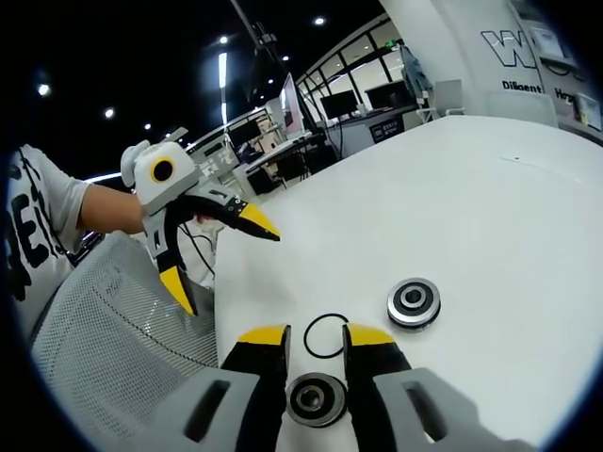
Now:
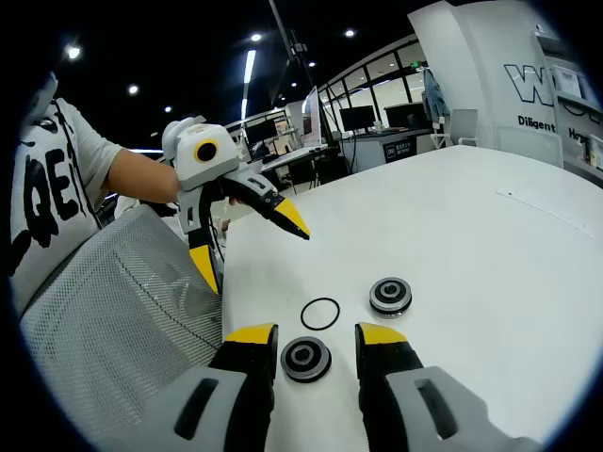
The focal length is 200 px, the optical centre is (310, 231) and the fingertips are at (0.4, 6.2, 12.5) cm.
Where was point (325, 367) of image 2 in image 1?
[340, 413]
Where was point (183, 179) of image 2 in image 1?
[145, 203]
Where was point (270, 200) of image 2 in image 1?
[233, 207]
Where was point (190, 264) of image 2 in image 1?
[164, 289]
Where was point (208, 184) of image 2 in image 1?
[171, 203]
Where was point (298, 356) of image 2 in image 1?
[305, 400]
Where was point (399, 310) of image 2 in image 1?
[427, 322]
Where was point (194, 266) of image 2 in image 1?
[167, 290]
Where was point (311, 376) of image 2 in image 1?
[324, 423]
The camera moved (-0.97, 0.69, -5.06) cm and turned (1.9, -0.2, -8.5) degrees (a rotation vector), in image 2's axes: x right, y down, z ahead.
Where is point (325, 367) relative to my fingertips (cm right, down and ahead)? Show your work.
In image 1: (340, 413)
Lens distortion: too large to triangulate
Depth by eye: about 13.3 cm
Right of the camera: about 1.2 cm
Down from the camera: about 11.0 cm
Offset = (right, down, depth) - fingertips = (1.2, 11.0, 13.3) - (0.4, 6.2, 12.5) = (0.8, 4.8, 0.8) cm
Between the fingers? no
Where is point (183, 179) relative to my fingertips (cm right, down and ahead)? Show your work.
In image 1: (145, 203)
Lens distortion: too large to triangulate
Depth by eye: about 18.2 cm
Right of the camera: about -14.0 cm
Down from the camera: about -5.7 cm
Offset = (right, down, depth) - fingertips = (-14.0, -5.7, 18.2) - (0.4, 6.2, 12.5) = (-14.4, -11.9, 5.7) cm
Between the fingers? no
